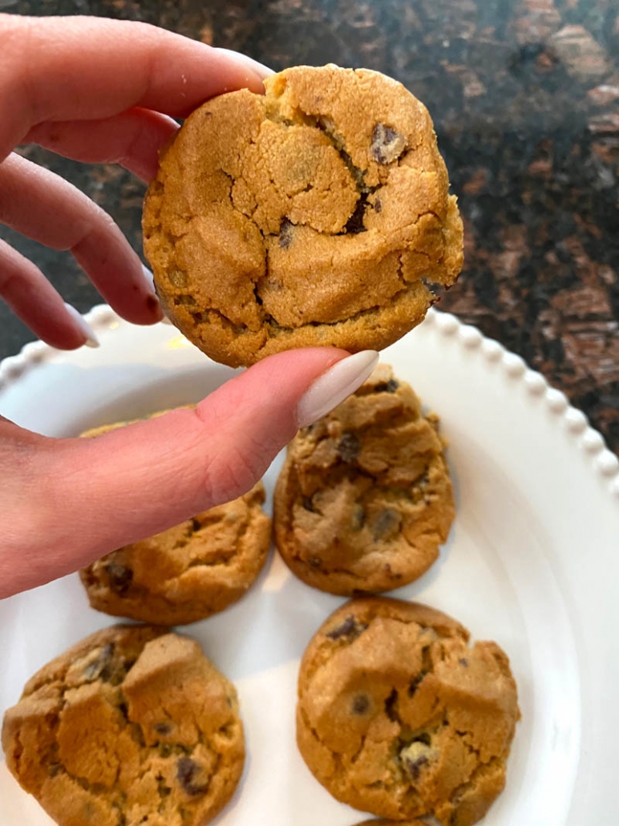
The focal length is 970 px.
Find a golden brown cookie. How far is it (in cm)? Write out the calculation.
Location: (301, 216)
Opposite edges: (155, 282), (440, 156)
Size in the image = sqrt((440 - 155)^2 + (282 - 156)^2) = 312 px
Actual size ≈ 5.7 cm
Depth = focal length * actual size / size in the image = 970 * 5.7 / 312 = 17.7 cm
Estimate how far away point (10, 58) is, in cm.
18.0
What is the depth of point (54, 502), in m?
0.17
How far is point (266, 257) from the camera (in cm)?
18.0
